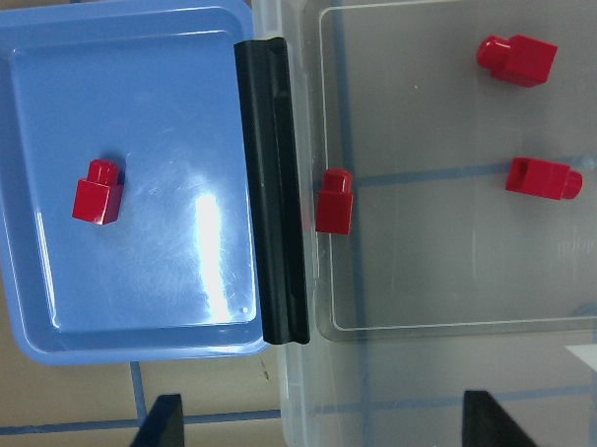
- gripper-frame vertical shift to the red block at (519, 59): Up: 181 millimeters
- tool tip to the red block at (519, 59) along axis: 245 millimeters
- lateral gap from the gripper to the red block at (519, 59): Right: 183 millimeters
